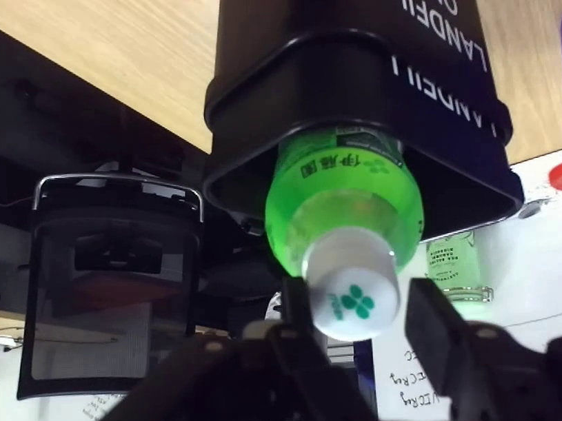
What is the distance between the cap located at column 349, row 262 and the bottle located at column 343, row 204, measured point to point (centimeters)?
Around 3.3 centimeters
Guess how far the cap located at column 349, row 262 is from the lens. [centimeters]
Around 15.8 centimeters
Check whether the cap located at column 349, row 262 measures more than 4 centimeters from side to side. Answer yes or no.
No
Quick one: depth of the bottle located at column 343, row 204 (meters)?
Around 0.183 meters
